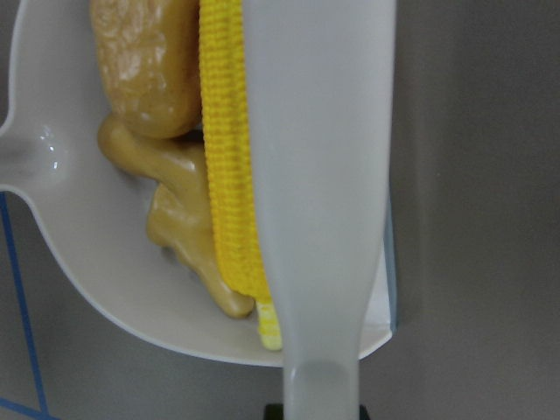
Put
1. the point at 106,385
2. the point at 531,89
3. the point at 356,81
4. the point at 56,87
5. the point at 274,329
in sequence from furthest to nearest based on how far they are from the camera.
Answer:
the point at 106,385
the point at 56,87
the point at 274,329
the point at 531,89
the point at 356,81

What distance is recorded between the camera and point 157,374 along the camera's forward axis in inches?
11.50

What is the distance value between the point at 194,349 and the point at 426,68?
0.172 meters

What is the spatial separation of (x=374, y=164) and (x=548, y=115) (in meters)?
0.105

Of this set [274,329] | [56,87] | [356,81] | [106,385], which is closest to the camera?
[356,81]

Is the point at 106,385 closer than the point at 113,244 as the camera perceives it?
No

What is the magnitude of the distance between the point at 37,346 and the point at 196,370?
0.578 feet

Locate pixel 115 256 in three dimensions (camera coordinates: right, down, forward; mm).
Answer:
(-93, 27, 227)

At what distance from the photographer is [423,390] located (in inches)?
8.20

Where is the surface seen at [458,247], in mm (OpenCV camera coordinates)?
(81, 18, 185)

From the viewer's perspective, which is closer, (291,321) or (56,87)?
(291,321)

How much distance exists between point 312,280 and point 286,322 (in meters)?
0.015

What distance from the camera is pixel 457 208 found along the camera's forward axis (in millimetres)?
181

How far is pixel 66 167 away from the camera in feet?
0.734

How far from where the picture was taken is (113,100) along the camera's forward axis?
192 millimetres

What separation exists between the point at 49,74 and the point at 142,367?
0.680ft

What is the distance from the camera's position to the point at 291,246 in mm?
103

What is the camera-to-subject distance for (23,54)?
7.92 inches

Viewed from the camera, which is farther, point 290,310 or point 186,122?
point 186,122

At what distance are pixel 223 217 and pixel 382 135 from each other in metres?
0.096

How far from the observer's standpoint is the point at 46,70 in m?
0.211

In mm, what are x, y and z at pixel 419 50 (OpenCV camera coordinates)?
(59, -68, 173)

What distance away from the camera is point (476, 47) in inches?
6.47
